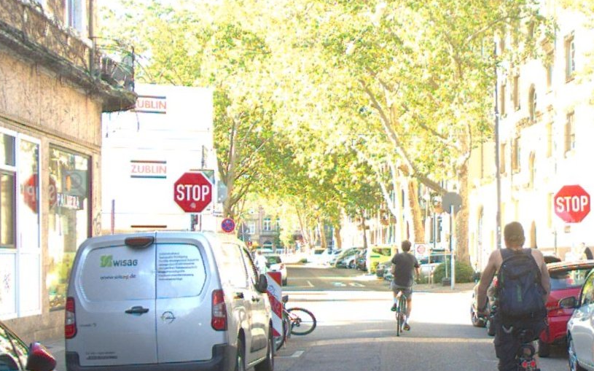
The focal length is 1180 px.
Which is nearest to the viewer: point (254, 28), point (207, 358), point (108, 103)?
point (207, 358)

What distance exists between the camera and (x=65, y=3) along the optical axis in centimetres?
2227

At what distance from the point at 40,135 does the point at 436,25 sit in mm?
27284

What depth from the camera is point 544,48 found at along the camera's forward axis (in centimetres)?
5575

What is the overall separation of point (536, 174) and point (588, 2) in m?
30.6

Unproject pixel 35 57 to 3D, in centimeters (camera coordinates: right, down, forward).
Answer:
(-409, -192, 1934)

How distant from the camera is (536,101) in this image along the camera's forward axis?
57.0 meters

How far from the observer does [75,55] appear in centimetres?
2280

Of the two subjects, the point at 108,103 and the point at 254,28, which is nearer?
the point at 108,103

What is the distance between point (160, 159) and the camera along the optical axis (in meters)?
55.1

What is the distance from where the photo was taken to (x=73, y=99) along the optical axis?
73.1ft

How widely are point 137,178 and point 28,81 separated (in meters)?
35.0

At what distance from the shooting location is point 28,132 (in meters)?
19.7

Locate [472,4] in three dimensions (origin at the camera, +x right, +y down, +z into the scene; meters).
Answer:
(6.92, -6.83, 46.26)

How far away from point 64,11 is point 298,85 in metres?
32.4

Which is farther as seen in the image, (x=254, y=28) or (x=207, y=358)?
(x=254, y=28)

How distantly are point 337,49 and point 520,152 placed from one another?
17.2 meters

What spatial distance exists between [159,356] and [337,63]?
37011mm

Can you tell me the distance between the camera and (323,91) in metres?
49.2

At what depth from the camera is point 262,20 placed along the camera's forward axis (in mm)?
50391

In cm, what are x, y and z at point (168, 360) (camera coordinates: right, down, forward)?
(-131, 172, 1229)

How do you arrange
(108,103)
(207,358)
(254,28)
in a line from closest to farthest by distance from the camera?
(207,358) < (108,103) < (254,28)
